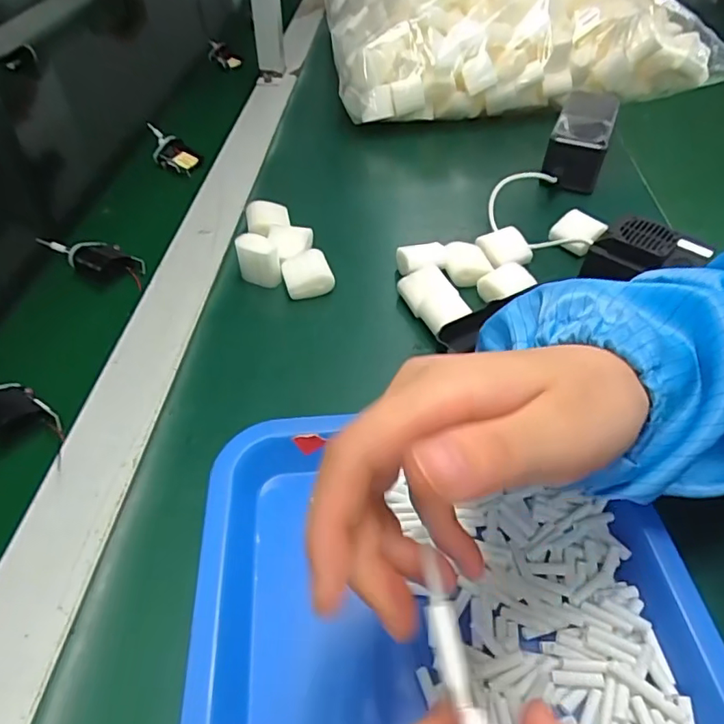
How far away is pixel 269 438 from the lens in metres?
0.301

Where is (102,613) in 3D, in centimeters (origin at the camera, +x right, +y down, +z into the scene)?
(-12.5, 12.2, 26.2)

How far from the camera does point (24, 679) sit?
24.3 centimetres

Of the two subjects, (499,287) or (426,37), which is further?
(426,37)

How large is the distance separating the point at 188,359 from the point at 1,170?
28.95 inches

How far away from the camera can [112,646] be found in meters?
0.255

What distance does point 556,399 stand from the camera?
0.158 metres

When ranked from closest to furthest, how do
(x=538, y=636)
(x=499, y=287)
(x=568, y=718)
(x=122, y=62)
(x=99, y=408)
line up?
1. (x=568, y=718)
2. (x=538, y=636)
3. (x=99, y=408)
4. (x=499, y=287)
5. (x=122, y=62)

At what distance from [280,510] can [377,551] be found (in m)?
0.138

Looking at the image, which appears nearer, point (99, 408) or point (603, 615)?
point (603, 615)

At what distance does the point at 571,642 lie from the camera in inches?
9.65

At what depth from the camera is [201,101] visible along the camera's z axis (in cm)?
133.6

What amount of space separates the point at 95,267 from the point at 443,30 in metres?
0.454

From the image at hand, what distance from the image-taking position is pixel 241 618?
0.261 m

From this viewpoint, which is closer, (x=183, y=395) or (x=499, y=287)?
(x=183, y=395)

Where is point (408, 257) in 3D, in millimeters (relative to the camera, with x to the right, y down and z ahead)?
(37, -82, 425)

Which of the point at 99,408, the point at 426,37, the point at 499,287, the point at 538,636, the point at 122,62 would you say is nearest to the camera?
the point at 538,636

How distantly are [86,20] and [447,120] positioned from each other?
96.5 centimetres

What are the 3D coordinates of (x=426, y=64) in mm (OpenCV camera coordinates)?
(71, -328, 598)

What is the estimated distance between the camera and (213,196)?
0.526 meters

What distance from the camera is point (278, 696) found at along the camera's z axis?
0.236 m

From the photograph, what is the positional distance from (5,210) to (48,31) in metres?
0.597

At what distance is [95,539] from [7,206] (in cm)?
84.7
